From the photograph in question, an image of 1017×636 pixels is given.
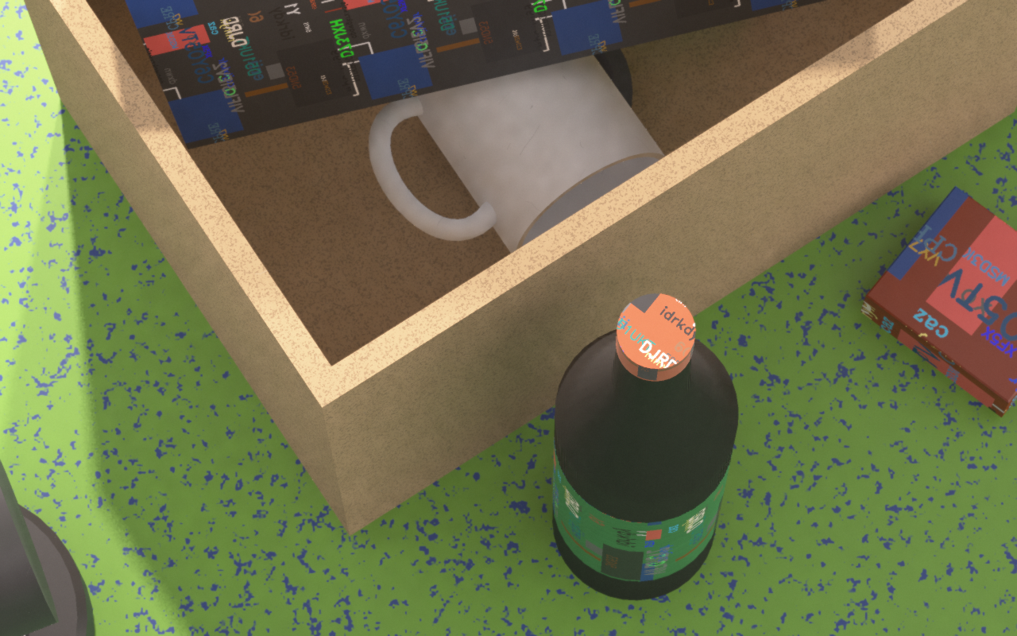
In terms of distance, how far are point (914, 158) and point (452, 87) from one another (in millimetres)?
235

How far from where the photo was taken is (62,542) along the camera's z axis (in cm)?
156.3

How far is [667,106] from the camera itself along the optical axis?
165.3 cm

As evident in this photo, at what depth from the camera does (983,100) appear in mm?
1599

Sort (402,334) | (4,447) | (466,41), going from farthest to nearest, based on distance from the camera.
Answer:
(4,447), (466,41), (402,334)

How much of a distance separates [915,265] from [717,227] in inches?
5.38

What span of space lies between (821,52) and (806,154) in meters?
0.178

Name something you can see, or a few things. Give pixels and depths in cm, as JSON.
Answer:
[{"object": "box", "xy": [957, 299], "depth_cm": 159.9}]

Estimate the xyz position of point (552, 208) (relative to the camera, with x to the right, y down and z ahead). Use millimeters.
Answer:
(21, -51, 1601)

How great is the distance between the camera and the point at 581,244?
1.405m

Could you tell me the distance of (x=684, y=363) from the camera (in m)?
1.315

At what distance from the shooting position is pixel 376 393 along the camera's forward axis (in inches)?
55.69

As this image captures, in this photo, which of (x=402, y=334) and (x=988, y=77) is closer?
(x=402, y=334)

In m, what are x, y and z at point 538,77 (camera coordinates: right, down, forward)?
(0.013, -0.108, 1.540)

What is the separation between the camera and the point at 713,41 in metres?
1.663

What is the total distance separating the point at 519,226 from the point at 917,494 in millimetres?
231

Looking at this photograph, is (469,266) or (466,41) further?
(469,266)

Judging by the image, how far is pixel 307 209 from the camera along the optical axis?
64.52 inches
